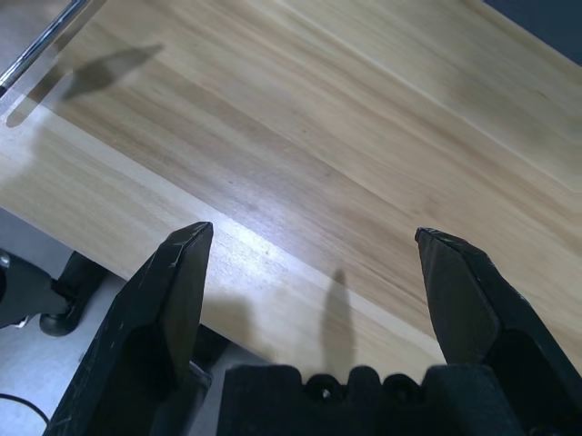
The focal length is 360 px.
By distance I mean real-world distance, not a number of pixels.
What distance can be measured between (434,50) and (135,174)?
20.1cm

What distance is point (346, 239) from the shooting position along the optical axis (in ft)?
0.636

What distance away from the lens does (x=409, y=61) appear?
22.9cm

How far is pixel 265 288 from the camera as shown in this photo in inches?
7.19

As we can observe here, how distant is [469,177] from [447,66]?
7.6 centimetres

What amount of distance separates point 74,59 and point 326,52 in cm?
14.5

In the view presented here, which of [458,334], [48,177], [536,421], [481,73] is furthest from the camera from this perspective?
[481,73]

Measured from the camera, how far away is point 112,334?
7.5cm

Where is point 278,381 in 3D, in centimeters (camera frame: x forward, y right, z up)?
(6.1, -0.1, -2.9)

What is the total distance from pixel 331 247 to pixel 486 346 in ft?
0.371

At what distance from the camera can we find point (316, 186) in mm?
199

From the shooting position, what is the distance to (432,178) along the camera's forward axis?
210 mm

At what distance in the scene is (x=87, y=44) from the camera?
0.662 feet

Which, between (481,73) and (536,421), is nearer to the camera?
(536,421)

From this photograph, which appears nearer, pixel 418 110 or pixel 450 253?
pixel 450 253

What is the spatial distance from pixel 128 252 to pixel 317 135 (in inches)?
4.68

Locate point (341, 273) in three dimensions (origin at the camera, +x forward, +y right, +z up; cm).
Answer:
(18.9, 2.9, -3.1)

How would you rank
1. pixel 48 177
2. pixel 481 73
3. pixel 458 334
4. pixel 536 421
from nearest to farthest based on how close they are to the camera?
pixel 536 421
pixel 458 334
pixel 48 177
pixel 481 73

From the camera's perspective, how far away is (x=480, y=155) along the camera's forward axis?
8.62 inches

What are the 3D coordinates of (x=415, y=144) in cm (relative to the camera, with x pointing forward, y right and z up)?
(21.4, 7.6, 4.2)

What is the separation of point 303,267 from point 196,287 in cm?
8.6

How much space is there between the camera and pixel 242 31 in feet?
0.714

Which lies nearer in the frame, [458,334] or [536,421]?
[536,421]
